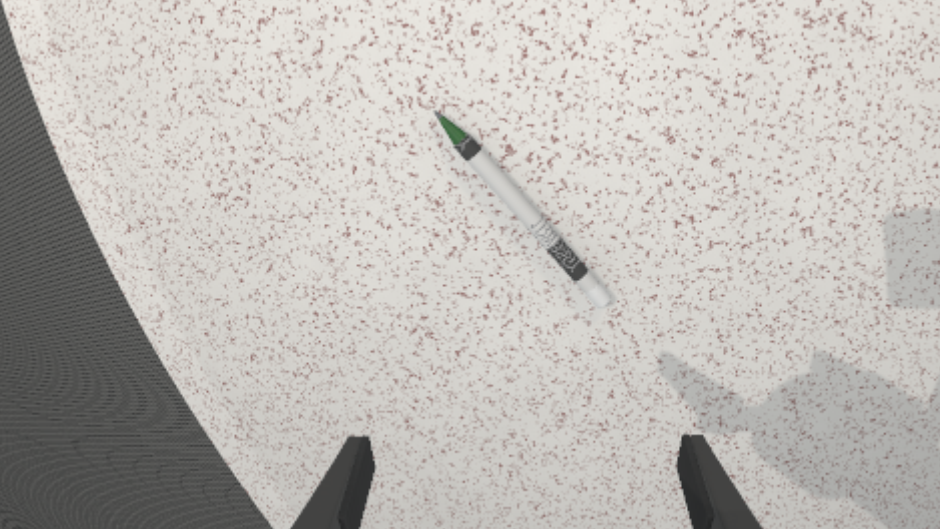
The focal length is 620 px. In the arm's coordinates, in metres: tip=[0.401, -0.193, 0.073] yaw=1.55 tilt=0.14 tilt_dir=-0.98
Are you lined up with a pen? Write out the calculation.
Pen: at (526, 213)
Spot straight below the gripper: (565, 185)
Gap right in the image ~ -0.017 m
Gap up in the image ~ -0.011 m
Image right, in the arm's axes = (cos(yaw), sin(yaw)) = (cos(1.55), sin(1.55)) = (0.021, 1.000)
Image up, in the arm's axes = (-sin(yaw), cos(yaw)) = (-1.000, 0.021)
Move = gap right * image right + gap up * image up = -0.017 * (0.021, 1.000) + (-0.011) * (-1.000, 0.021) = (0.011, -0.017) m
Goal = tip + move = (0.401, -0.193) + (0.011, -0.017) = (0.412, -0.210) m
Distance to move = sqrt(0.011**2 + (-0.017)**2) = 0.02025 m
Lined up (within 0.02 m)? 0.02025 >= 0.02, so no
